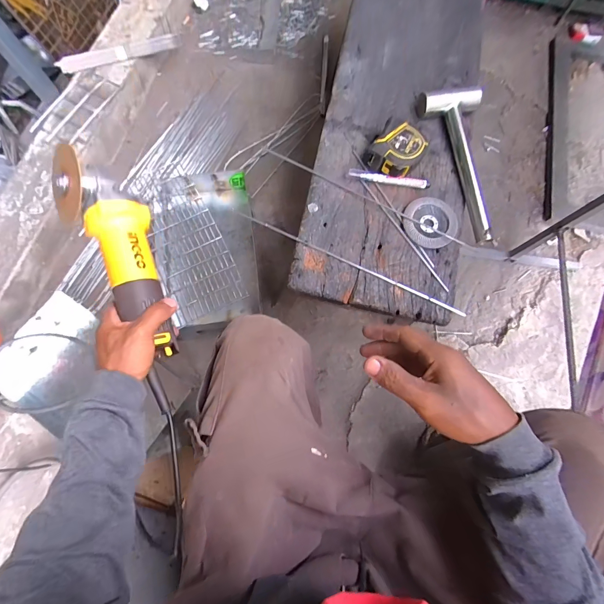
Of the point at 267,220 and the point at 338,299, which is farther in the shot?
the point at 267,220

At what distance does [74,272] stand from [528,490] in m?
1.02

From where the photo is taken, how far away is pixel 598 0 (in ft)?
3.38

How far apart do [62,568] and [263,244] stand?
74.2 centimetres

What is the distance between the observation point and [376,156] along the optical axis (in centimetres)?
49.2

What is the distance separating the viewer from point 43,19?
88.8cm

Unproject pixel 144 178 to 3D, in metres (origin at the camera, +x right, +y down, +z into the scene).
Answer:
(-0.462, -0.363, 0.957)

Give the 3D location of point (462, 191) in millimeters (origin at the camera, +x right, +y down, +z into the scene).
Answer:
(255, -176, 520)

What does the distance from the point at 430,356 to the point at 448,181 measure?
13.68 inches

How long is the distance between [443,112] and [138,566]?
83.2 centimetres

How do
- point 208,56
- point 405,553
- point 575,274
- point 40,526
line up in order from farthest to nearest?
1. point 208,56
2. point 575,274
3. point 405,553
4. point 40,526

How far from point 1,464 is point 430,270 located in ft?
3.41

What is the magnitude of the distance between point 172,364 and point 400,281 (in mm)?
557

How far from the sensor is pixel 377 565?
15.36 inches

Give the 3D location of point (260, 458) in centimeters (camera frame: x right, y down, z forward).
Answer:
(-4.5, 16.9, 35.2)

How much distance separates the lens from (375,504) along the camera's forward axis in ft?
1.23

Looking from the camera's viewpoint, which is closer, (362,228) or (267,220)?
(362,228)

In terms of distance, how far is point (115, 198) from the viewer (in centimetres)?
42.0

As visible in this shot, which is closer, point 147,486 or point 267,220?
point 147,486

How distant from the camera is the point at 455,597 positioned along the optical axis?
319 millimetres

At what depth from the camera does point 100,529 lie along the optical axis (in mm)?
290

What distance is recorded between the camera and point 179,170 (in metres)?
0.97

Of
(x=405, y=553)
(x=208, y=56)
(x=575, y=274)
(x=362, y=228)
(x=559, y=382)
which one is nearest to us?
(x=405, y=553)
